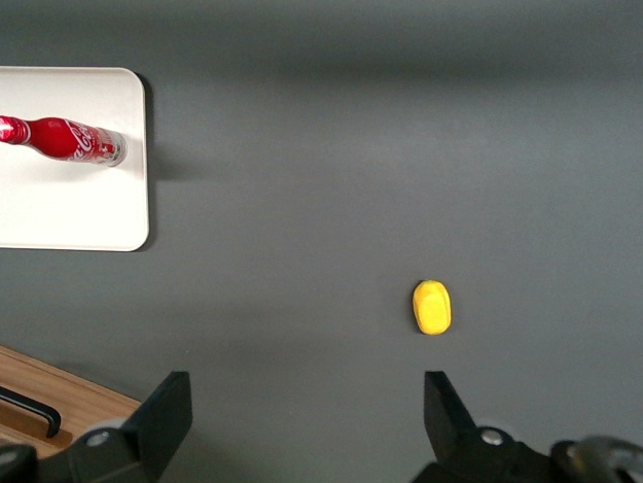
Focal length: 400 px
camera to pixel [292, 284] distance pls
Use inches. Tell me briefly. 23.8in.
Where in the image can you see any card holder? I can't spot any card holder.
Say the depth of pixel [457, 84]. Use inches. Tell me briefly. The camera is 22.0in from pixel [457, 84].
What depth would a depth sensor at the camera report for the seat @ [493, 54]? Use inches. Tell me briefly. No seat in view, so I can't say.
